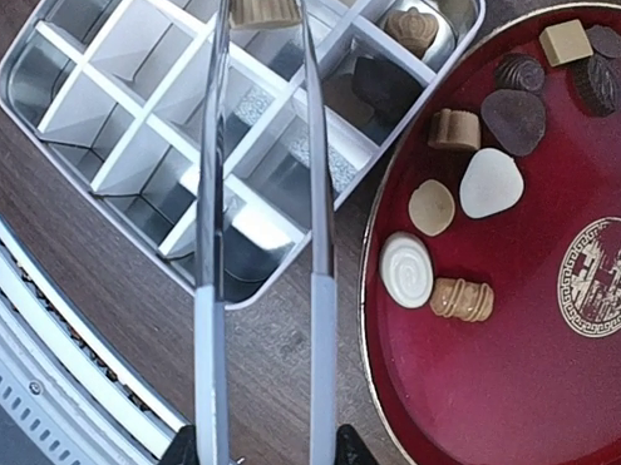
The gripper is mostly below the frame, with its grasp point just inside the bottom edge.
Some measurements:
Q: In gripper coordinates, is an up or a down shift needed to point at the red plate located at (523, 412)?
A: down
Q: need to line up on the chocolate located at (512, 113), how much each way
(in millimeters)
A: 119 millimetres right / 61 millimetres up
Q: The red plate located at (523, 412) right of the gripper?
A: yes
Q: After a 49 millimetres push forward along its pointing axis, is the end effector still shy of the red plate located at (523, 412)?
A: yes
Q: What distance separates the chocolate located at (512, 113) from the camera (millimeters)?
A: 176 millimetres
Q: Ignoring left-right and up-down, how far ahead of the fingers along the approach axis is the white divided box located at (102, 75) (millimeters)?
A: 132 millimetres
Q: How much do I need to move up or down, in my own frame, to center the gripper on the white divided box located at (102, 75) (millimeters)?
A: 74 millimetres up
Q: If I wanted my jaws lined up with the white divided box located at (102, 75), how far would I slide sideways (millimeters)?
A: 77 millimetres left
